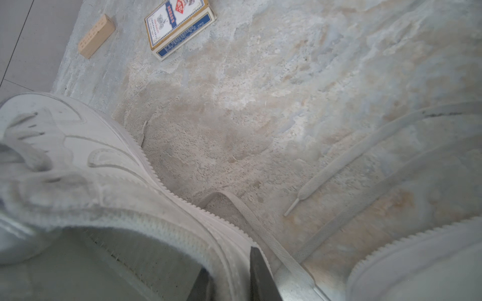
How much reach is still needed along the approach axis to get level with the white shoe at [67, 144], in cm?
2.3

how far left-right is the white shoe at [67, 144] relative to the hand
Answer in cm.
9.2 to the left

